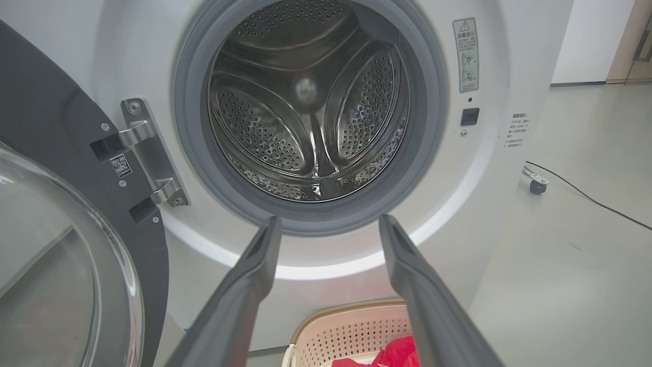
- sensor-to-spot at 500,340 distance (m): 0.475
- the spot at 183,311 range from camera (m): 0.390
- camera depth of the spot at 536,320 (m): 0.503
